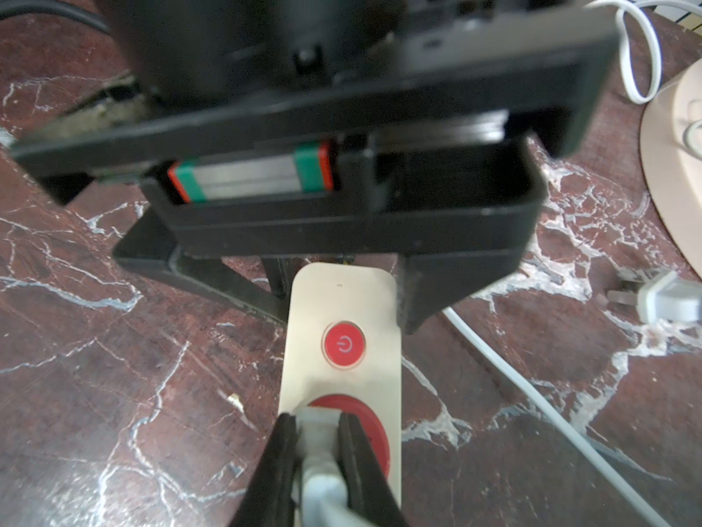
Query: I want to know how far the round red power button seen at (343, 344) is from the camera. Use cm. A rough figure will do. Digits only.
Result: 12
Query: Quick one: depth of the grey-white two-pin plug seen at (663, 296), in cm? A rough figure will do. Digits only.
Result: 16
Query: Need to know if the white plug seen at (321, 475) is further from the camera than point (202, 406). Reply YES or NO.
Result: NO
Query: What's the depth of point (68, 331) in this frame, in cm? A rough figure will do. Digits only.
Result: 12
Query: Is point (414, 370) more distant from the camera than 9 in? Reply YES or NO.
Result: NO
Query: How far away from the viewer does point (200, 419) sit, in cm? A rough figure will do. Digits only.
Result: 12
